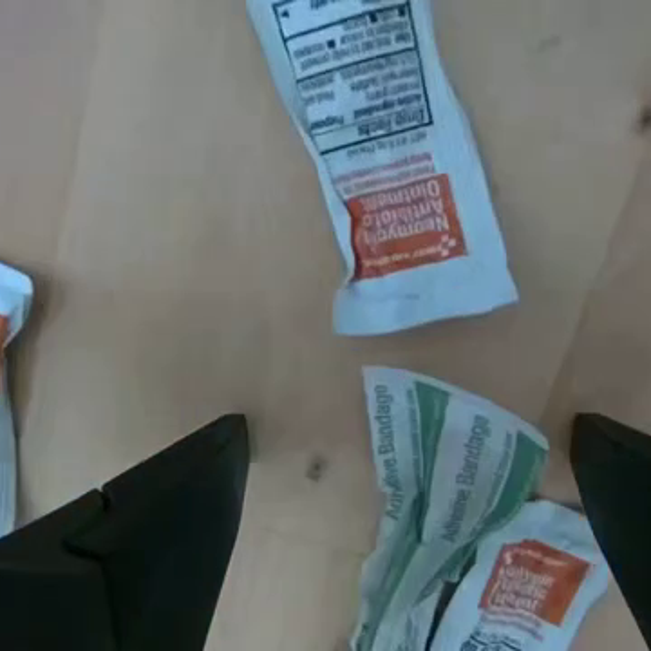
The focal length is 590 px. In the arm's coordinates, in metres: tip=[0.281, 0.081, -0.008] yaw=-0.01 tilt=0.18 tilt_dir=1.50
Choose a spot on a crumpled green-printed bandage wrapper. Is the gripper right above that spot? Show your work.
Crumpled green-printed bandage wrapper: pixel (442, 474)
Where the gripper would land: (406, 434)
Error right in the picture ≈ 0.006 m
Error up in the picture ≈ -0.007 m
Picture right, in the arm's axes = (cos(yaw), sin(yaw)) = (cos(-0.01), sin(-0.01)) = (1.000, -0.010)
Picture up, in the arm's axes = (-sin(yaw), cos(yaw)) = (0.010, 1.000)
Move = error right · picture right + error up · picture up = 0.006 · (1.000, -0.010) + (-0.007) · (0.010, 1.000) = (0.006, -0.007) m
New position = tip + move = (0.281, 0.081) + (0.006, -0.007) = (0.287, 0.074) m
Distance to move = √(0.006² + (-0.007)²) = 0.009 m
Lined up (within 0.02 m)? 0.009 < 0.02, so yes
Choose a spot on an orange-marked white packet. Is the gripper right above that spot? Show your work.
Orange-marked white packet: pixel (543, 583)
Where the gripper would land: (406, 434)
Error right in the picture ≈ 0.025 m
Error up in the picture ≈ -0.028 m
Picture right, in the arm's axes = (cos(yaw), sin(yaw)) = (cos(-0.01), sin(-0.01)) = (1.000, -0.010)
Picture up, in the arm's axes = (-sin(yaw), cos(yaw)) = (0.010, 1.000)
Move = error right · picture right + error up · picture up = 0.025 · (1.000, -0.010) + (-0.028) · (0.010, 1.000) = (0.025, -0.028) m
New position = tip + move = (0.281, 0.081) + (0.025, -0.028) = (0.306, 0.053) m
Distance to move = √(0.025² + (-0.028)²) = 0.038 m
Lined up (within 0.02 m)? 0.038 ≥ 0.02, so no
